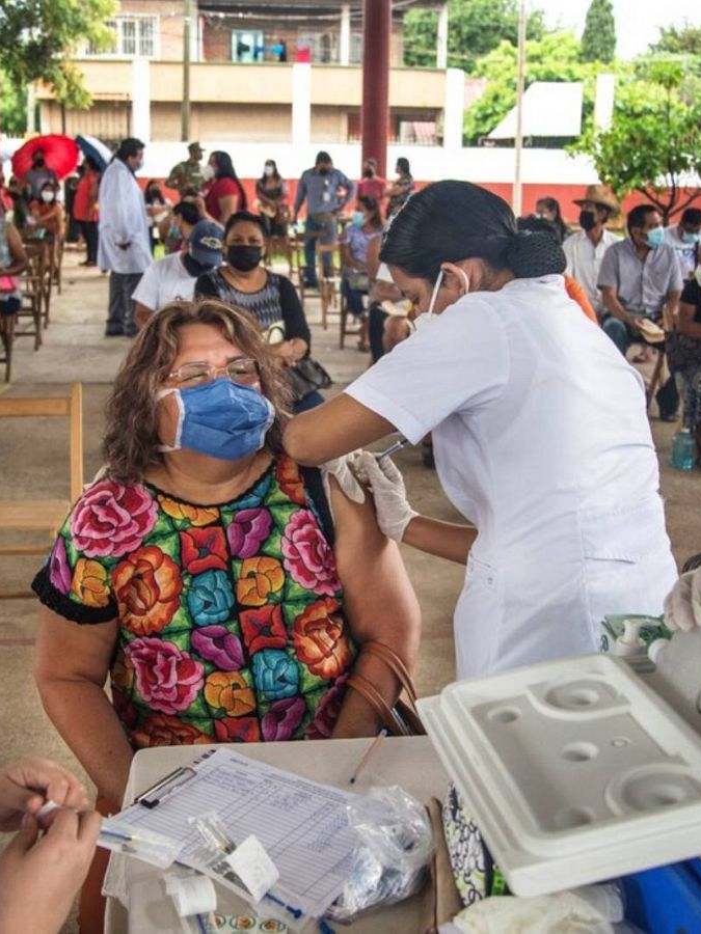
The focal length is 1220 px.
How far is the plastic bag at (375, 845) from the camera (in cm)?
155.4
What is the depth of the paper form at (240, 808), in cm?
163.7
